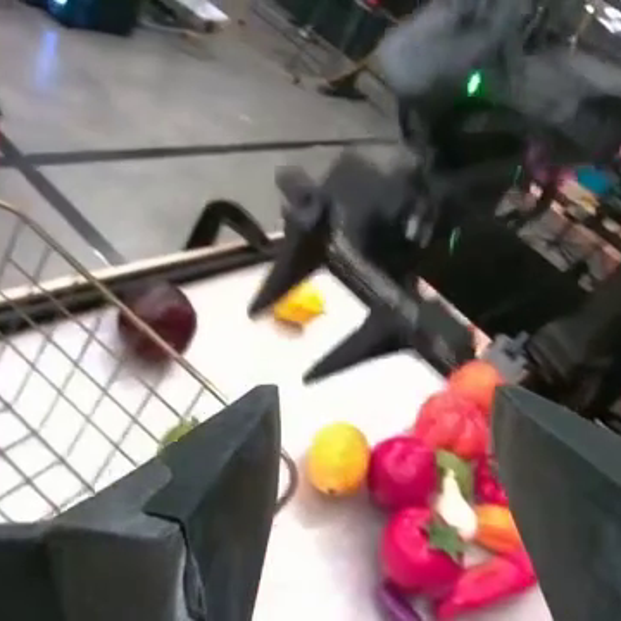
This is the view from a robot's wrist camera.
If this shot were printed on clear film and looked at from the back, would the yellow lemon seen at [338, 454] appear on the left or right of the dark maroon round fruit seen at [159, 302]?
Left
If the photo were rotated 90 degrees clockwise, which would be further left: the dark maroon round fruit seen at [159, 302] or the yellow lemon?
The yellow lemon
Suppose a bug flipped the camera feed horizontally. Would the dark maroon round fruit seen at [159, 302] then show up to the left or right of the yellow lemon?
Right
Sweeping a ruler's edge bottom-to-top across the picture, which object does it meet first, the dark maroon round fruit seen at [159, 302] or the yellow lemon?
The yellow lemon
